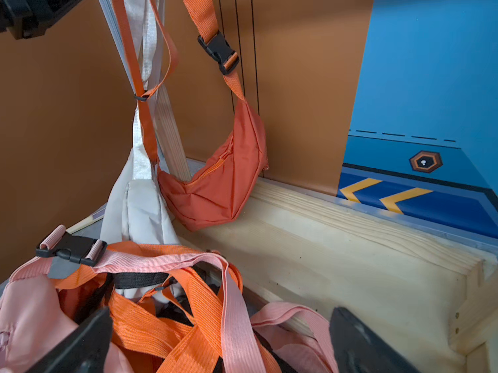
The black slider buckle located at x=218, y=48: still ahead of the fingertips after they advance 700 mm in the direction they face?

No

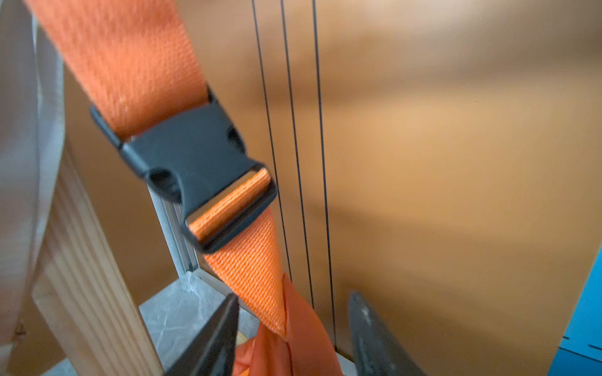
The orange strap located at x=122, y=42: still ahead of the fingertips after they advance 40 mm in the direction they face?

No

